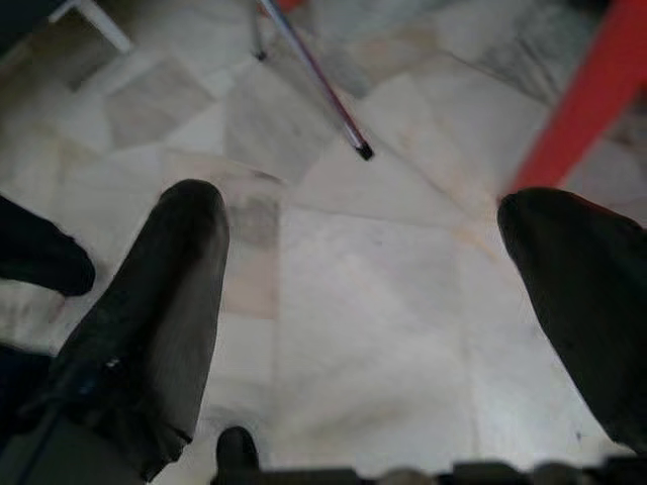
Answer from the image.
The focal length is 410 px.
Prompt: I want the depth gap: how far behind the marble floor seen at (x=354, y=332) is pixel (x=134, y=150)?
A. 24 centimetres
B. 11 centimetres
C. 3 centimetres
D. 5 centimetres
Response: A

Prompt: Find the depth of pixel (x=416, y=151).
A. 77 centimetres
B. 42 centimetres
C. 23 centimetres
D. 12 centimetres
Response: A

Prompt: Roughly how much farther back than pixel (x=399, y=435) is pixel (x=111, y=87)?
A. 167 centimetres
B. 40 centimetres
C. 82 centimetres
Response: B

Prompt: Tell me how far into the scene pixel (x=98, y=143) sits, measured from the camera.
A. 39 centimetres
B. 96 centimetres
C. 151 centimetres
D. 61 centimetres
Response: B

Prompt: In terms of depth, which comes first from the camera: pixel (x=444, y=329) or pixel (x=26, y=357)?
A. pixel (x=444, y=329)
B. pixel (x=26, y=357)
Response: B

